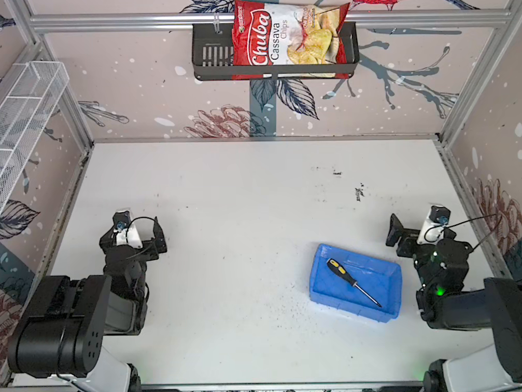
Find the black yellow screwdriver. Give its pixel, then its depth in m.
(338, 268), 0.919 m
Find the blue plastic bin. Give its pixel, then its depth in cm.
(382, 280), 92.0 cm
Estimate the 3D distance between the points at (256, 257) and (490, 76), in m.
0.818
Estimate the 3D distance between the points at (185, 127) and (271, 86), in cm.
31.8
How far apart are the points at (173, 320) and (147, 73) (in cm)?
67.5
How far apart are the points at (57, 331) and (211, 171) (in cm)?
72.8
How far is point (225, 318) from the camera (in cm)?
87.3
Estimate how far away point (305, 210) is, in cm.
106.0
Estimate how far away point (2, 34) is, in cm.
86.8
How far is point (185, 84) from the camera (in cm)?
112.0
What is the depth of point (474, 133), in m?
1.180
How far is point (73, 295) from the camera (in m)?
0.537
